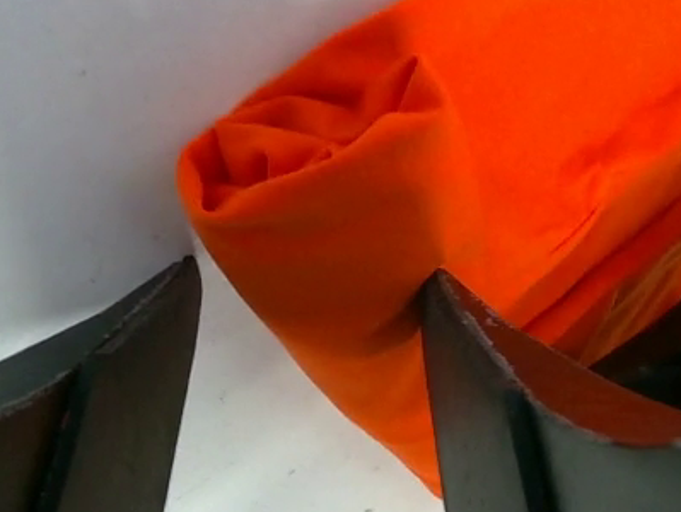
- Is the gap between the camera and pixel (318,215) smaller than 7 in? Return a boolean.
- true
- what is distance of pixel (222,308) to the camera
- about 163 mm
